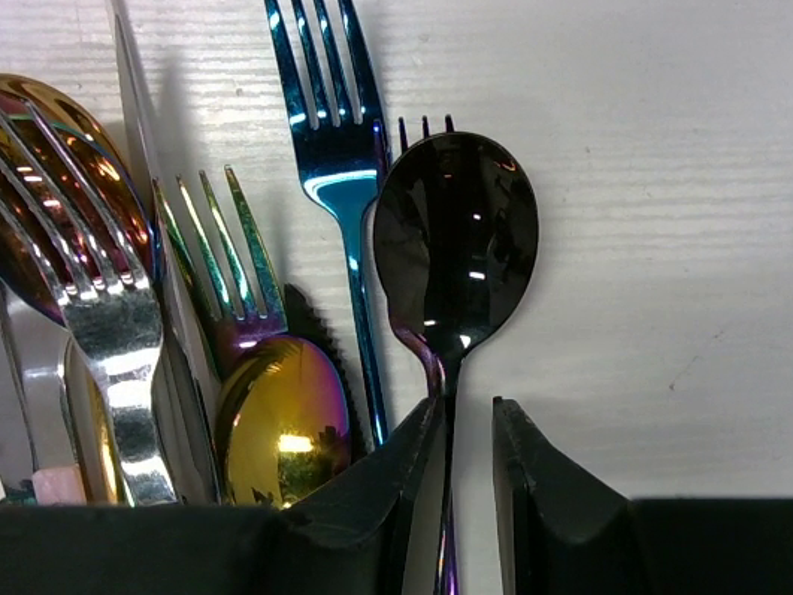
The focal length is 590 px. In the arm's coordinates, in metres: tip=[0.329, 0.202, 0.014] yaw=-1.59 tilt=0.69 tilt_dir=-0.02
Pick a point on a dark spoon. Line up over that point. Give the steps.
Dark spoon: pixel (457, 208)
Going straight down, the gripper lands at: (467, 398)
Error right in the picture ≈ -0.002 m
Error up in the picture ≈ 0.050 m
Picture right, in the arm's axes = (cos(yaw), sin(yaw)) = (cos(-1.59), sin(-1.59)) = (-0.019, -1.000)
Picture up, in the arm's axes = (-sin(yaw), cos(yaw)) = (1.000, -0.019)
Move = error right × picture right + error up × picture up = -0.002 × (-0.019, -1.000) + 0.050 × (1.000, -0.019) = (0.050, 0.001) m
Target = tip + move = (0.329, 0.202) + (0.050, 0.001) = (0.379, 0.203) m
Length of the move = √(0.050² + 0.001²) = 0.050 m
Lined up to begin with (within 0.02 m)? 0.050 ≥ 0.02, so no
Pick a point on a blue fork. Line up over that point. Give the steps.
Blue fork: pixel (341, 159)
Going straight down, the gripper lands at: (467, 398)
Error right in the picture ≈ -0.031 m
Error up in the picture ≈ 0.062 m
Picture right, in the arm's axes = (cos(yaw), sin(yaw)) = (cos(-1.59), sin(-1.59)) = (-0.019, -1.000)
Picture up, in the arm's axes = (-sin(yaw), cos(yaw)) = (1.000, -0.019)
Move = error right × picture right + error up × picture up = -0.031 × (-0.019, -1.000) + 0.062 × (1.000, -0.019) = (0.063, 0.030) m
Target = tip + move = (0.329, 0.202) + (0.063, 0.030) = (0.392, 0.232) m
Length of the move = √(0.063² + 0.030²) = 0.070 m
Lined up to begin with (within 0.02 m)? 0.070 ≥ 0.02, so no
